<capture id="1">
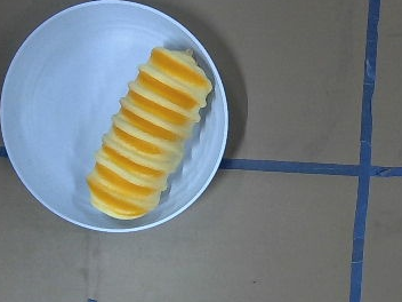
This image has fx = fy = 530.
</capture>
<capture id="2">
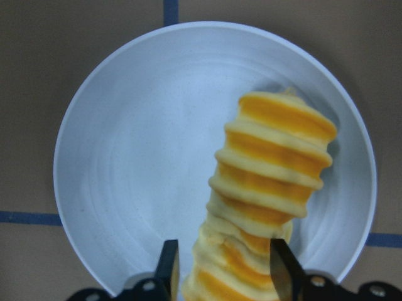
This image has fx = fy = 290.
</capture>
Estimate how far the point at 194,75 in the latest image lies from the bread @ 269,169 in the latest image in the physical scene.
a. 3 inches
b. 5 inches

a. 3 inches

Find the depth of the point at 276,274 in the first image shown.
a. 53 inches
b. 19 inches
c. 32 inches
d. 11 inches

b. 19 inches

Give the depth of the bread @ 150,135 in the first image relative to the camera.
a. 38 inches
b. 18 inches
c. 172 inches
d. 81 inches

b. 18 inches

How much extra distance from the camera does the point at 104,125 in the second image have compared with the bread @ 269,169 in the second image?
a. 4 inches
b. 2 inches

b. 2 inches

